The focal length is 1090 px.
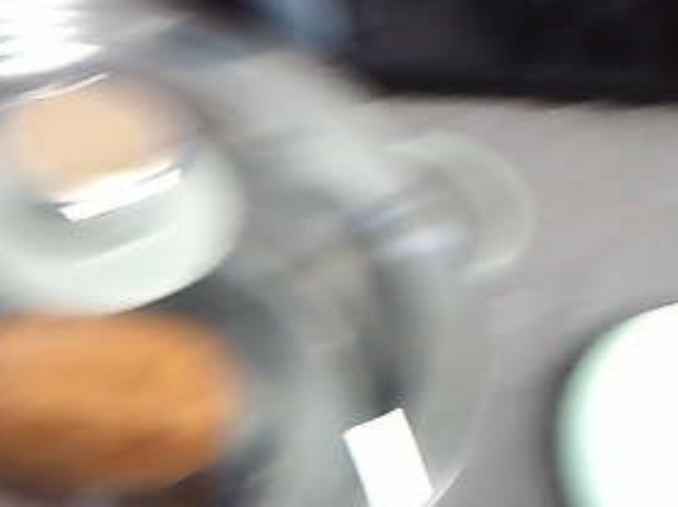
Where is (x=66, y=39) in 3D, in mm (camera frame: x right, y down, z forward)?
(-95, -75, 414)

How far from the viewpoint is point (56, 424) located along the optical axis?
0.359 meters

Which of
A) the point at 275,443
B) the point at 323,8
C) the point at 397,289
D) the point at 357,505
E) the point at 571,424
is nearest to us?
the point at 357,505

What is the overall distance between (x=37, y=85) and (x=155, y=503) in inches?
6.20

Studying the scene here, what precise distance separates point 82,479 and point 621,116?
0.407 meters

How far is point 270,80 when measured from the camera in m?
0.417

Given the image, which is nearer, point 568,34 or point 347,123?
point 347,123

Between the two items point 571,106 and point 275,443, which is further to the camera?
point 571,106

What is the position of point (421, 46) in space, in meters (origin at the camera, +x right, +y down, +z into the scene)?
(0.049, -0.121, 0.649)

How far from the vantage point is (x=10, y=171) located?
0.298 metres

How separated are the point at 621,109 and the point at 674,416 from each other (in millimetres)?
219

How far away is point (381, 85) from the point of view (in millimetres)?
613

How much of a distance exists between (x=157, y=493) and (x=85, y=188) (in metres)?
0.169

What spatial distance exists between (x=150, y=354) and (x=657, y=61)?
1.421 ft

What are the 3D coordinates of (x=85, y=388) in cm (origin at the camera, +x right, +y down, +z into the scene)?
(-7.9, 4.3, 36.0)

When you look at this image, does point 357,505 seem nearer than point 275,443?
Yes

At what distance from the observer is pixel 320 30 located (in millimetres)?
544

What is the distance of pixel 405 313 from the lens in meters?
0.387

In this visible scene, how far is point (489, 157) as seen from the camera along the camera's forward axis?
607mm

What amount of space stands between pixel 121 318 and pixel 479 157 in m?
0.281

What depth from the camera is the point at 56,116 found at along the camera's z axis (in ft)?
1.012

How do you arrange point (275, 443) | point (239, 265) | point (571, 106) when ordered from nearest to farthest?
1. point (275, 443)
2. point (239, 265)
3. point (571, 106)

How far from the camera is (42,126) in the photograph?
1.003 ft
